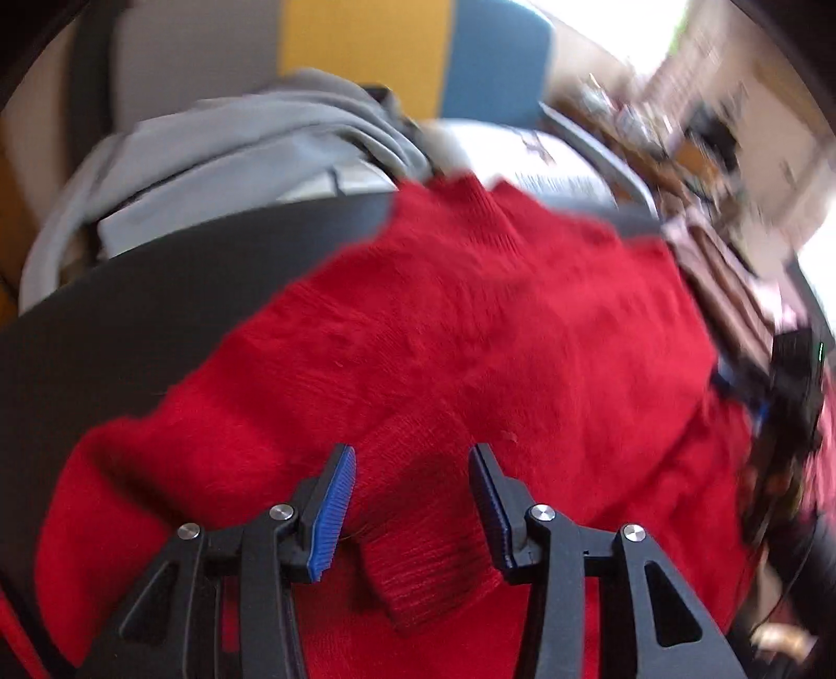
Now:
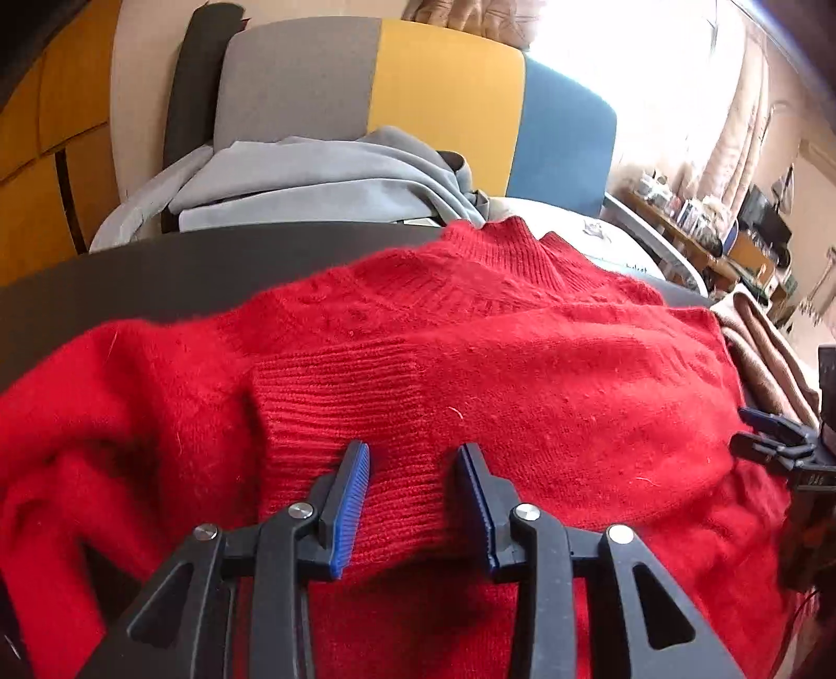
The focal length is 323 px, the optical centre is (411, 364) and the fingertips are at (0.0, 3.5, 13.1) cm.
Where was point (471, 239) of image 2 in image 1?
[425, 210]
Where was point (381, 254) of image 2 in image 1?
[338, 255]
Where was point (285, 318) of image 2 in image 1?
[264, 361]
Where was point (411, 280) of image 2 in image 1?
[377, 279]
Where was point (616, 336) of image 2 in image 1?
[583, 297]
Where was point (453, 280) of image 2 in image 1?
[418, 269]
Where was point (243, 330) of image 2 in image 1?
[225, 386]
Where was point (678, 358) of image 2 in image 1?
[640, 304]
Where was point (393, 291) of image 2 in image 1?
[362, 298]
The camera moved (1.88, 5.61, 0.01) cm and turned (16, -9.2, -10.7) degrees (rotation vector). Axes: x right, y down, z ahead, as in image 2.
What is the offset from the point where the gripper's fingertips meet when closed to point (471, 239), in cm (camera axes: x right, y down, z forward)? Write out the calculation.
In image 1: (425, 210)
Lens distortion: small
Corrected for the turn = (425, 210) rotated by (-16, 9.2, 10.7) degrees = (493, 317)
Shift in y = 317 - 239 = 78 px
Pixels from centre = 317 - 364 = -47 px
Depth = (focal length × move down - pixels from centre × move ahead) / shift = (323 × 5.61 - (-47) × 0.01) / 78 = (1812.03 - (-0.47)) / 78 = 1812.5 / 78 = 23.2 cm
Right of the camera ≈ 4.6 cm
Down from the camera ≈ -9.6 cm
Offset = (right, down, depth) - fingertips = (4.6, -9.6, 23.2) - (0.0, 3.5, 13.1) = (4.6, -13.1, 10.1) cm
Between the fingers? no
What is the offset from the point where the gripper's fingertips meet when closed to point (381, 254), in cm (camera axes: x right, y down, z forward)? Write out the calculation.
In image 1: (338, 255)
Lens distortion: small
Corrected for the turn = (338, 255) rotated by (-16, 9.2, 10.7) degrees = (405, 344)
Shift in y = 344 - 254 = 90 px
Pixels from centre = 344 - 364 = -20 px
Depth = (focal length × move down - pixels from centre × move ahead) / shift = (323 × 5.61 - (-20) × 0.01) / 90 = (1812.03 - (-0.2)) / 90 = 1812.23 / 90 = 20.1 cm
Right of the camera ≈ -2.0 cm
Down from the camera ≈ -7.2 cm
Offset = (right, down, depth) - fingertips = (-2.0, -7.2, 20.1) - (0.0, 3.5, 13.1) = (-2.0, -10.7, 7.0) cm
Between the fingers? no
